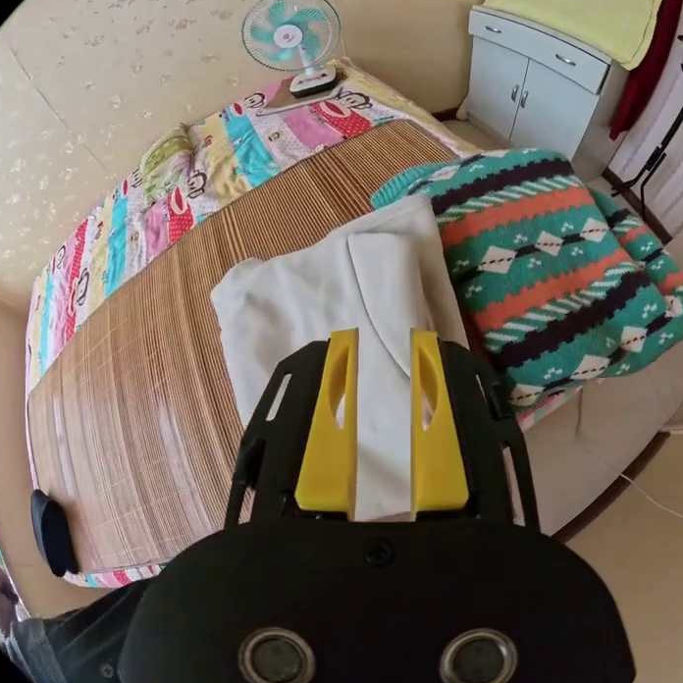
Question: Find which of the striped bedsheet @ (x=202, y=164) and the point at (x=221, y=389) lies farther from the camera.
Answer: the striped bedsheet @ (x=202, y=164)

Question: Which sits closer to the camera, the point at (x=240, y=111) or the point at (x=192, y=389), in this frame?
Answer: the point at (x=192, y=389)

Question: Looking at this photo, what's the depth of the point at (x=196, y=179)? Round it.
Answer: around 74 cm

